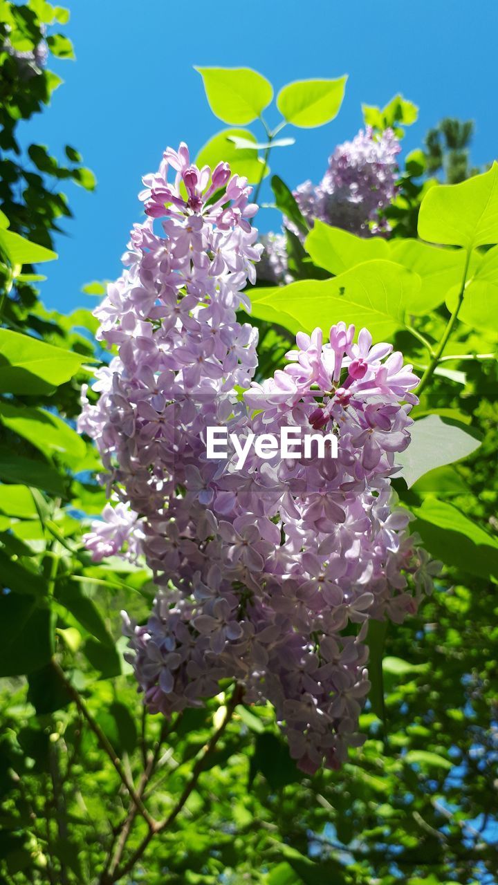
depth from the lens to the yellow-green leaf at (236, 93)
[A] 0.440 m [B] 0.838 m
[A] 0.440 m
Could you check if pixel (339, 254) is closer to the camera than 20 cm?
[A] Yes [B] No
[B] No
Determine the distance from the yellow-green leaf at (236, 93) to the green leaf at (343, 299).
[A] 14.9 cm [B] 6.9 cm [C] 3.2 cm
[A] 14.9 cm
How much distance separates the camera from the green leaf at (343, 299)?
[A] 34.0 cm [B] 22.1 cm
[A] 34.0 cm
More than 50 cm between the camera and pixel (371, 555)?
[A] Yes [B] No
[B] No
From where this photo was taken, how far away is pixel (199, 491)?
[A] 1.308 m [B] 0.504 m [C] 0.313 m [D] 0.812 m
[C] 0.313 m
